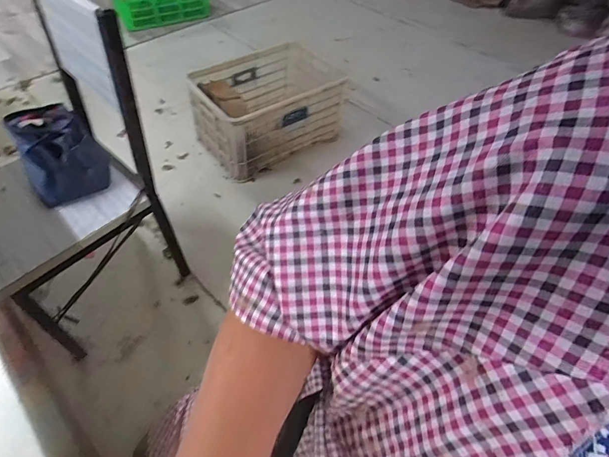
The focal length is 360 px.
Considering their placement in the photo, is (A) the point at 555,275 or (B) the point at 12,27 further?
(B) the point at 12,27

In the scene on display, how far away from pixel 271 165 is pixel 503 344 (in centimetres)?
135.1

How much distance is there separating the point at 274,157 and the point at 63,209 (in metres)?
0.849

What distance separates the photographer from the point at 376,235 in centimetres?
21.4

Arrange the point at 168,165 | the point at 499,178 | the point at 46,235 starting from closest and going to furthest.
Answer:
the point at 499,178 < the point at 46,235 < the point at 168,165

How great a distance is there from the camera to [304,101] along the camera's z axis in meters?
1.372

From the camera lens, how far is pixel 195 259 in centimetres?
127.8

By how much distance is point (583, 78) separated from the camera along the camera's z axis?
155mm

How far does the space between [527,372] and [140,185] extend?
912 mm

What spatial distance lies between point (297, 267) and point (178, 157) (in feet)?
4.676

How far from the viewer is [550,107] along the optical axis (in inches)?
6.18

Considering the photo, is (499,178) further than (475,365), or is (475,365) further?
(475,365)

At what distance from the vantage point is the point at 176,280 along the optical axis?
116.0 centimetres

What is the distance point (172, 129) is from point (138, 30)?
3.544ft

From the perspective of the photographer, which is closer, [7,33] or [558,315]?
[558,315]

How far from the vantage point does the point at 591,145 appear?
143 mm

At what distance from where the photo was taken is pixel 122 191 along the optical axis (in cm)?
85.7

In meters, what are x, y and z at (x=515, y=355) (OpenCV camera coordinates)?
(0.101, 0.062, 0.185)

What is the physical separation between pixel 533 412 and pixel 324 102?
54.62 inches

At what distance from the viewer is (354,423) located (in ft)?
0.906

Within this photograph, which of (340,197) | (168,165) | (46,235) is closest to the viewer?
(340,197)

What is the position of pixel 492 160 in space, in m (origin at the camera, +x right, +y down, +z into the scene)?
(0.080, -0.029, 0.163)

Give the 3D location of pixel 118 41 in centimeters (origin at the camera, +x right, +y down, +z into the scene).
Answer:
(-32.4, -32.5, 59.0)
